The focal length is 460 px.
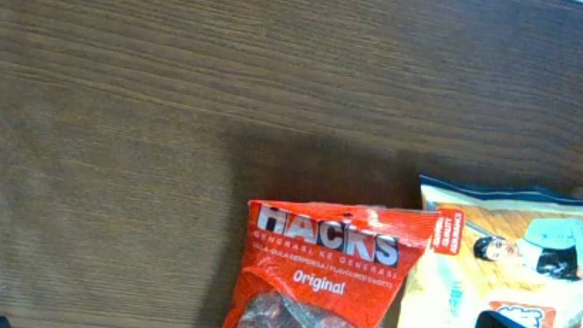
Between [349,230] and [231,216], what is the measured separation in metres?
0.075

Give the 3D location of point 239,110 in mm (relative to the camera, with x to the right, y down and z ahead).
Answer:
(-33, -34, 289)

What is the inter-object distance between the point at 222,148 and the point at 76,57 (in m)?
0.104

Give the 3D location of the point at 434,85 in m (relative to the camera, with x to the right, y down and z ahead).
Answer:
(0.091, -0.050, 0.309)

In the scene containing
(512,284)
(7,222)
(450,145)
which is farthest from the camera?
(450,145)

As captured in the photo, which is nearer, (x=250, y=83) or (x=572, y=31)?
(x=250, y=83)

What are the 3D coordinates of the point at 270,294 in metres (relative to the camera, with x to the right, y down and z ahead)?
(-0.013, 0.079, 0.278)

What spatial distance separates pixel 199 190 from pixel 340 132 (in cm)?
9.7

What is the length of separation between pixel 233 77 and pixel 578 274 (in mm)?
244

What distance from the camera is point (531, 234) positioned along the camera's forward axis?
0.969 feet

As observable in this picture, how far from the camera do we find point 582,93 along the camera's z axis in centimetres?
32.9

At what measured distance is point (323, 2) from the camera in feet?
0.952

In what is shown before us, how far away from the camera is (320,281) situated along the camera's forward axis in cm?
27.6

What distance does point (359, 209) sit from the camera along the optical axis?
0.922ft

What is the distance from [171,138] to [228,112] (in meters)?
0.039

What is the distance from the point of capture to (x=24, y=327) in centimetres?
27.9

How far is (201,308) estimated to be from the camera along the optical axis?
11.76 inches

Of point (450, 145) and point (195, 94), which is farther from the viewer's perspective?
point (450, 145)

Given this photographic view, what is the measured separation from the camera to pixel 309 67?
293 millimetres

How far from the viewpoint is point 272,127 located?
0.963ft

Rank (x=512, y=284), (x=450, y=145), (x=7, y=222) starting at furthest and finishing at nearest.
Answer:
(x=450, y=145) → (x=512, y=284) → (x=7, y=222)

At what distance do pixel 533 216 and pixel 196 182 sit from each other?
21.1 centimetres

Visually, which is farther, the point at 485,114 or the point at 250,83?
the point at 485,114
